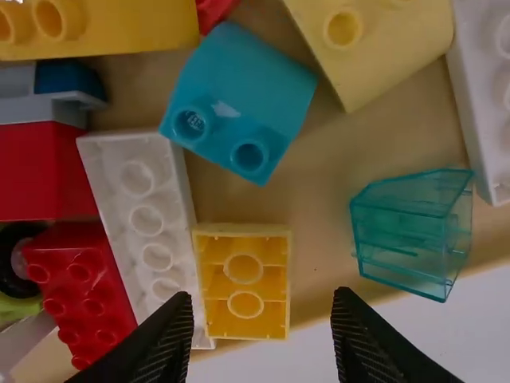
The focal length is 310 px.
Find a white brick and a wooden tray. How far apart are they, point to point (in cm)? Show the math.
White brick: at (147, 216), depth: about 11.0 cm
Wooden tray: at (318, 231), depth: about 12.2 cm
Offset across the image: about 6.3 cm
Depth offset = 12.2 - 11.0 = 1.2 cm
Total distance = sqrt(offset across the image^2 + depth offset^2) = sqrt(6.3^2 + 1.2^2) = 6.4 cm
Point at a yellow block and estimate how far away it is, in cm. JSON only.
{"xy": [243, 282], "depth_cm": 11.2}
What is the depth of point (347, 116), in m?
0.104
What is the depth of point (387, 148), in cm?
10.7
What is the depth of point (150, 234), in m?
0.111
